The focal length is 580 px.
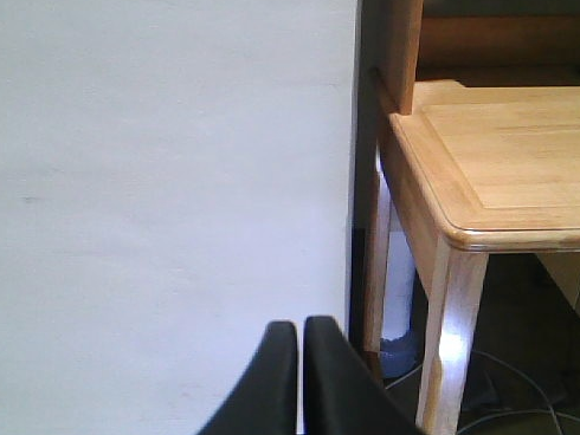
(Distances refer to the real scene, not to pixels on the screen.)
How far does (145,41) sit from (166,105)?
0.274 ft

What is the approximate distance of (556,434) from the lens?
1.228 m

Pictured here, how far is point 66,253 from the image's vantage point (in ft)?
2.879

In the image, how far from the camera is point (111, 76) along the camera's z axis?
2.438ft

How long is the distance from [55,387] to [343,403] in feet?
3.433

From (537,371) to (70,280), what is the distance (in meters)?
1.064

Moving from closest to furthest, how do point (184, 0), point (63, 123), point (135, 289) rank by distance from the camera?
point (184, 0) < point (63, 123) < point (135, 289)

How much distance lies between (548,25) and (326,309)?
57.8 cm

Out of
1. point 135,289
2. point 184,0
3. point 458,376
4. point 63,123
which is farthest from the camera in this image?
point 135,289

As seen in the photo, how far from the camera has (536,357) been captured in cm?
141.6

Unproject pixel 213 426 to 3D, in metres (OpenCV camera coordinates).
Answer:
(-0.010, 0.028, 0.080)

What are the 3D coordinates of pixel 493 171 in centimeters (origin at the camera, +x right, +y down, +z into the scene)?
(21.8, -4.9, 62.8)

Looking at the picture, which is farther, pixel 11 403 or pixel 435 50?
pixel 11 403

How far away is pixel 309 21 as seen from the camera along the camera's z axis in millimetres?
713

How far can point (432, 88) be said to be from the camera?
2.869 feet

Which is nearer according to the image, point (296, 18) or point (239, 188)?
point (296, 18)

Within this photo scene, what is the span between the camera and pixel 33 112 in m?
0.766

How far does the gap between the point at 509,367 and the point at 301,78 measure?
976 mm

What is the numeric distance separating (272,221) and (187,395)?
38.2 cm

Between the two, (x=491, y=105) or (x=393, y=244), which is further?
(x=393, y=244)

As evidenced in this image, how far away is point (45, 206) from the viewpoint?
2.746 feet

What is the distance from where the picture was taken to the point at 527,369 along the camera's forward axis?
1.386 meters

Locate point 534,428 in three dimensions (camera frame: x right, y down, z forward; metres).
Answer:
(0.515, 0.445, 1.242)
